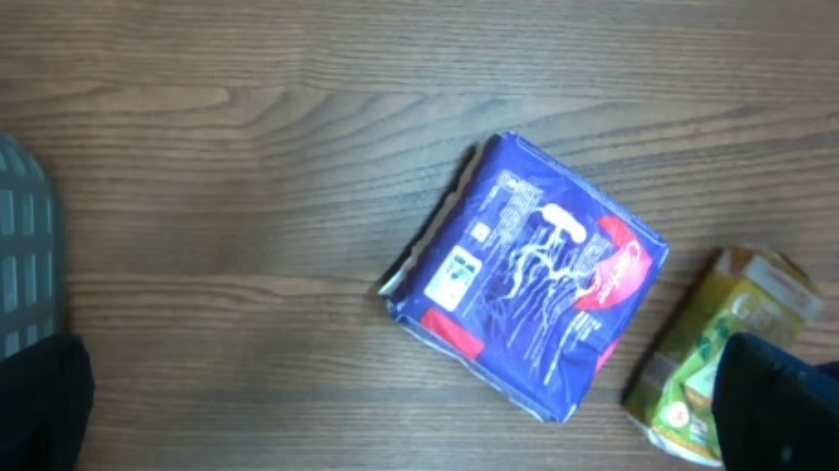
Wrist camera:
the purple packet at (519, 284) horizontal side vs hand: right
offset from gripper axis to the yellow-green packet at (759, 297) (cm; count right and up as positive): [22.4, -16.4]
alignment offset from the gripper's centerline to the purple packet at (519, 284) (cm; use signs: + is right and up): [7.1, -14.2]
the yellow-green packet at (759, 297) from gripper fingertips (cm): 35.2
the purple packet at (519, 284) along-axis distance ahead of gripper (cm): 20.0
